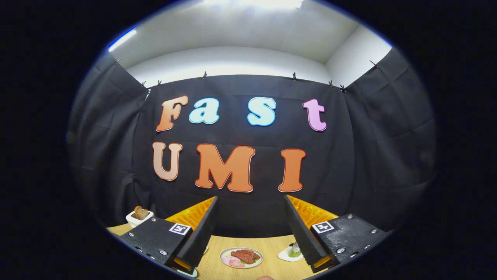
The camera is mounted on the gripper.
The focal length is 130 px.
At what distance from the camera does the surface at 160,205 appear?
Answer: 0.671 m
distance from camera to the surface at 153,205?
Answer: 0.689 m
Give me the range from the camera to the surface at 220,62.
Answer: 1.408 m
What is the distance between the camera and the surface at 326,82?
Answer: 1.533 m
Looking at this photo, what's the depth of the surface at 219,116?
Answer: 0.779 m
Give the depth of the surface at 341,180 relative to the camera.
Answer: 0.701 m
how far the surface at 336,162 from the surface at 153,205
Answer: 1.448 m
